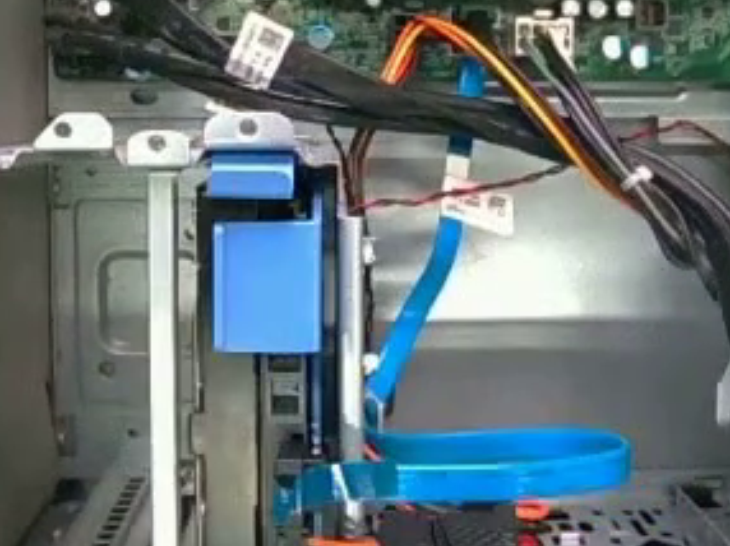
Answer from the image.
Which one is deeper in the image, the spot at (x=59, y=238) or the spot at (x=1, y=399)? Reply in plain English.
For the spot at (x=1, y=399) versus the spot at (x=59, y=238), the deeper object is the spot at (x=59, y=238).
Which one is deeper in the image, the spot at (x=616, y=378) or the spot at (x=187, y=455)? Reply in plain English.
For the spot at (x=187, y=455) versus the spot at (x=616, y=378), the deeper object is the spot at (x=616, y=378).
Which one is deeper in the image, the spot at (x=524, y=378) or the spot at (x=246, y=440)? Reply in plain English.
For the spot at (x=246, y=440) versus the spot at (x=524, y=378), the deeper object is the spot at (x=524, y=378).
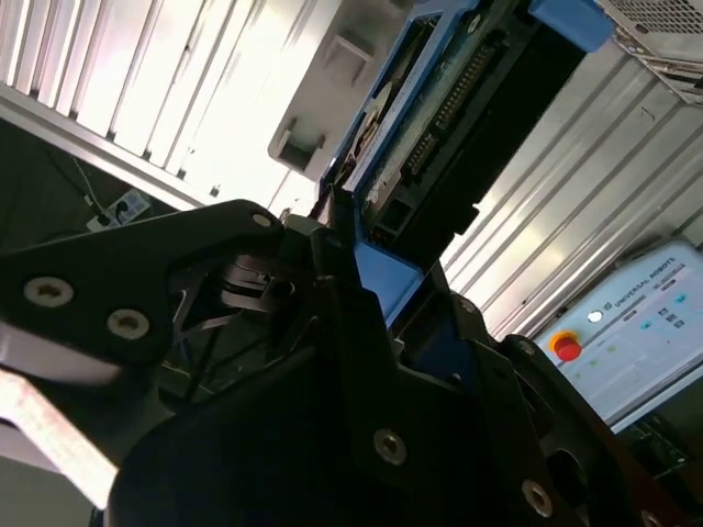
Which one is deeper in the image, the spot at (x=226, y=141) or the disk at (x=483, y=99)? Reply in plain English.
For the disk at (x=483, y=99) versus the spot at (x=226, y=141), the deeper object is the spot at (x=226, y=141).
Which one is deeper in the image, the spot at (x=695, y=423) or the spot at (x=162, y=271)? Reply in plain English.
For the spot at (x=162, y=271) versus the spot at (x=695, y=423), the deeper object is the spot at (x=695, y=423).
Which one is deeper in the image, the spot at (x=486, y=17) or the spot at (x=204, y=123)? Reply in plain English.
For the spot at (x=204, y=123) versus the spot at (x=486, y=17), the deeper object is the spot at (x=204, y=123).
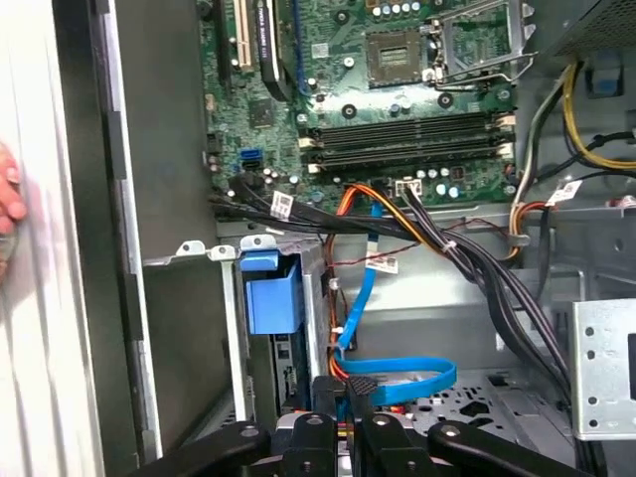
Which one is deeper in the image, the spot at (x=323, y=359) or the spot at (x=340, y=22)? Reply in plain English.
For the spot at (x=340, y=22) versus the spot at (x=323, y=359), the deeper object is the spot at (x=340, y=22).
Which one is deeper in the image, the spot at (x=574, y=304) or the spot at (x=610, y=54)? Reply in plain English.
For the spot at (x=610, y=54) versus the spot at (x=574, y=304), the deeper object is the spot at (x=610, y=54).
